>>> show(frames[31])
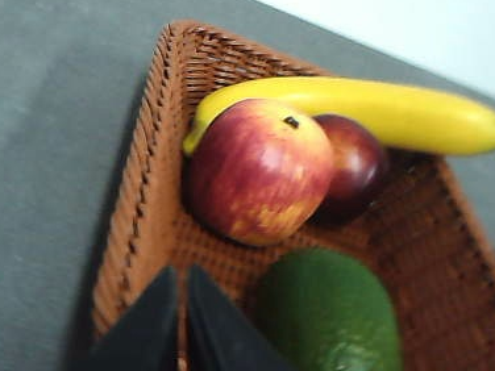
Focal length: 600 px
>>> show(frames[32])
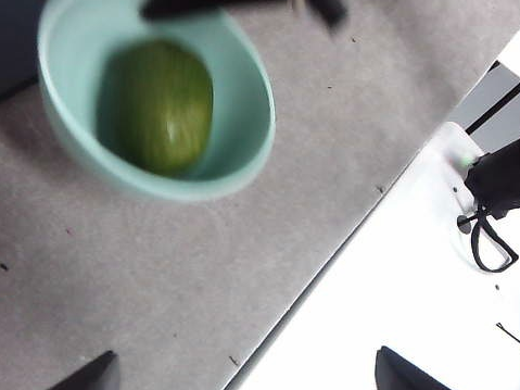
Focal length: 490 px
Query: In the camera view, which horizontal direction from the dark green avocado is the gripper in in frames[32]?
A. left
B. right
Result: B.
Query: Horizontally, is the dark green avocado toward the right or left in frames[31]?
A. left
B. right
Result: B.
